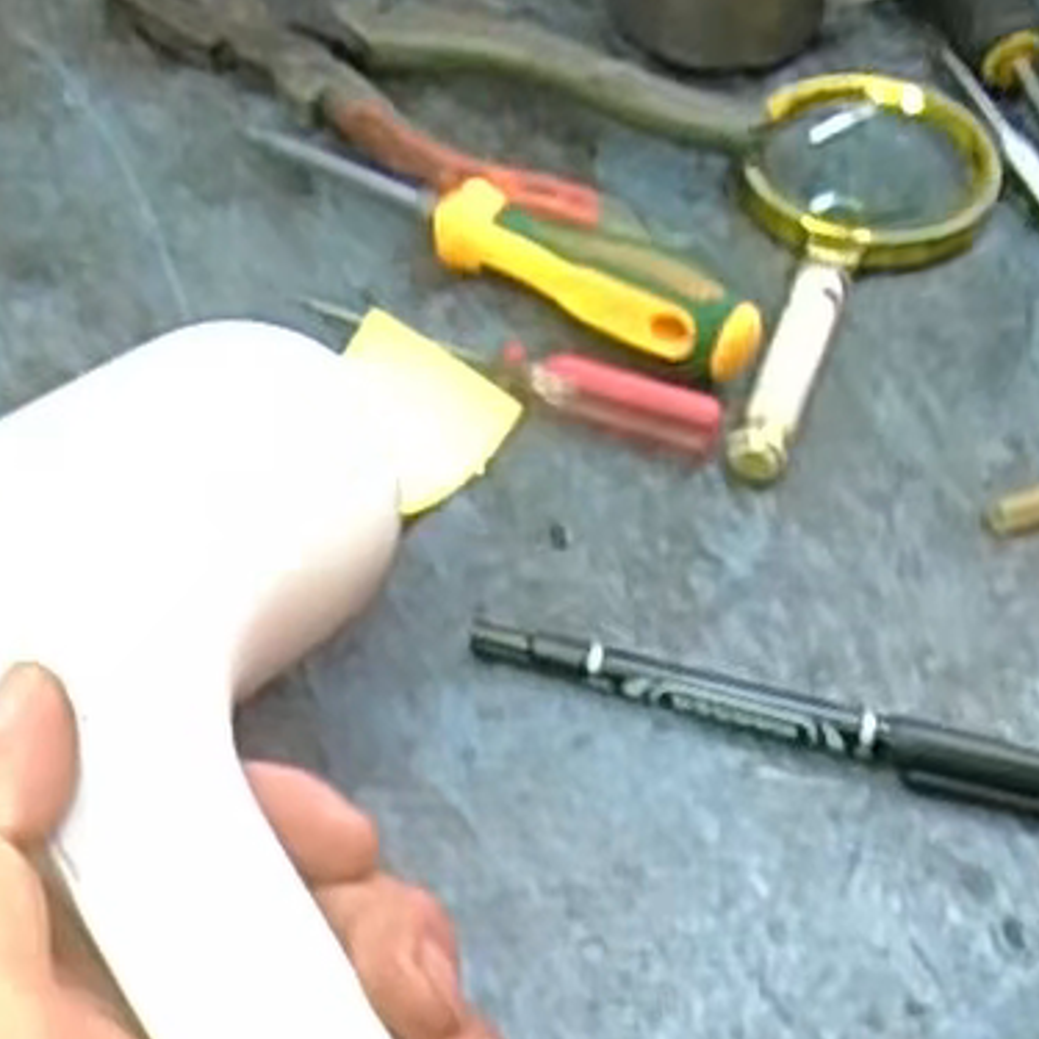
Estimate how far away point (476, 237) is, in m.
0.477
